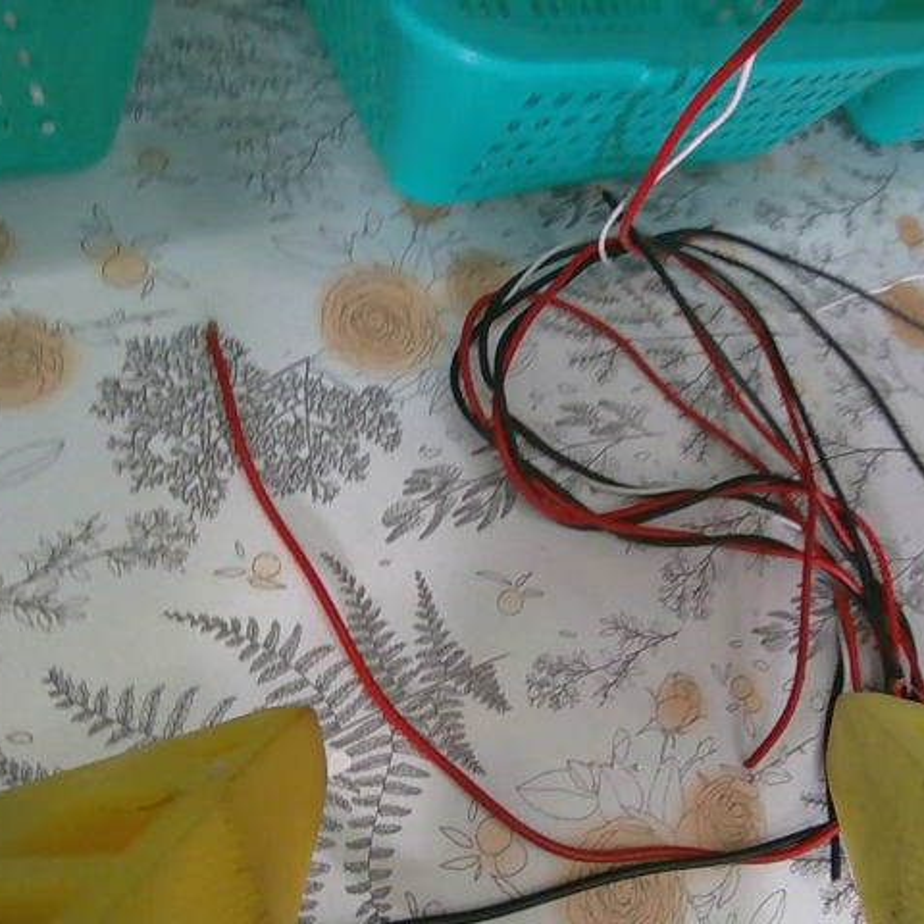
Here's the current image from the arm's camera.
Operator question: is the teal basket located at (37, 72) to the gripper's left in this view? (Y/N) Y
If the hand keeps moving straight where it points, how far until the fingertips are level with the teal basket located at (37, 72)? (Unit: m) 0.130m
